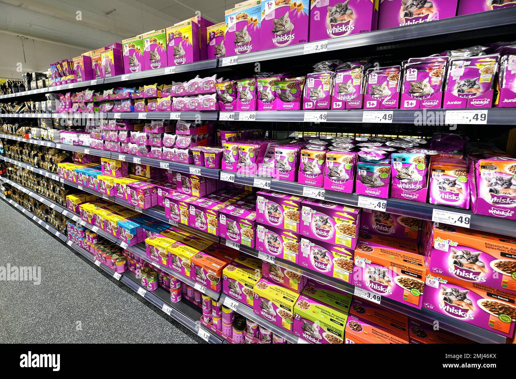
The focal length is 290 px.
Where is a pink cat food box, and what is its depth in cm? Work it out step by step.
Position in the image: (330, 222)
Opposite edges: (301, 213), (358, 231)
Size in pixels = √((358 − 301)² + (231 − 213)²) = 60 px
True size ≈ 16.6 cm
Depth = focal length × true size / size in pixels = 290 × 16.6 / 60 = 80.2 cm
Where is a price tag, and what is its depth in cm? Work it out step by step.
Position in the image: (466, 116)
Opposite edges: (445, 118), (486, 116)
Size in pixels = √((486 − 445)² + (118 − 116)²) = 41 px
True size ≈ 8.7 cm
Depth = focal length × true size / size in pixels = 290 × 8.7 / 41 = 61.5 cm
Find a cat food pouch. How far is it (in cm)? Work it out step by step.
Position in the image: (471, 82)
Opposite edges: (450, 107), (495, 54)
Size in pixels = √((495 − 450)² + (107 − 54)²) = 70 px
True size ≈ 14.6 cm
Depth = focal length × true size / size in pixels = 290 × 14.6 / 70 = 60.5 cm
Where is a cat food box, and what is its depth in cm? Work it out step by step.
Position in the image: (321, 314)
Opposite edges: (318, 343), (323, 284)
Size in pixels = √((323 − 318)² + (343 − 284)²) = 59 px
True size ≈ 17.7 cm
Depth = focal length × true size / size in pixels = 290 × 17.7 / 59 = 87.0 cm
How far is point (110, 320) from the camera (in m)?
1.265
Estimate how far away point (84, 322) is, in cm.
124.7
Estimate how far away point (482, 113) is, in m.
0.595
